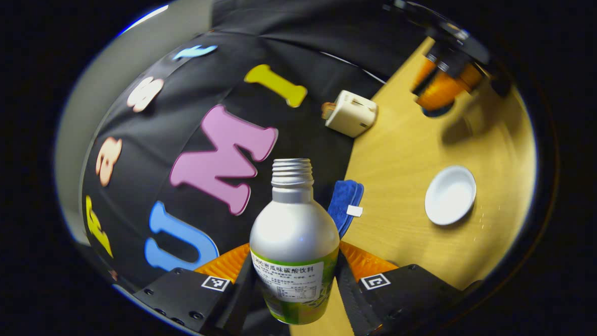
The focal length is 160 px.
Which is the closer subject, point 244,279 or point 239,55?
point 244,279

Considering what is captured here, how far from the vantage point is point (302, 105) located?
2.093 feet

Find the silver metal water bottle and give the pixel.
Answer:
(295, 241)

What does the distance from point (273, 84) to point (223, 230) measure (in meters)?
0.668

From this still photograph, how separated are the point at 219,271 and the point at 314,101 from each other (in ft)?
2.397

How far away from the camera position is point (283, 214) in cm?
9.0

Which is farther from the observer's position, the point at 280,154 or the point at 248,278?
the point at 280,154

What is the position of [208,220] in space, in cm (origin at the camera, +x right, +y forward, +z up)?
(-28.6, 43.1, -19.3)

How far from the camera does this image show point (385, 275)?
62 mm

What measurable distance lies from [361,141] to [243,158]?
464mm

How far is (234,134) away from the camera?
1.728 ft

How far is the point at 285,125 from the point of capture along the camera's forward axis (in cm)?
60.0

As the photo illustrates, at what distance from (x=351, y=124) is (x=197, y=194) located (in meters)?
0.626

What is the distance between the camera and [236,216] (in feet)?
1.512

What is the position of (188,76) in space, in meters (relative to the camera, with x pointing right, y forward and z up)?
(-0.512, 0.499, 0.485)

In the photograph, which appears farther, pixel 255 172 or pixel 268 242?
pixel 255 172

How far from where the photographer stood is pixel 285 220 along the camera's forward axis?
8.8 centimetres

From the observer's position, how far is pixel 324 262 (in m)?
0.081
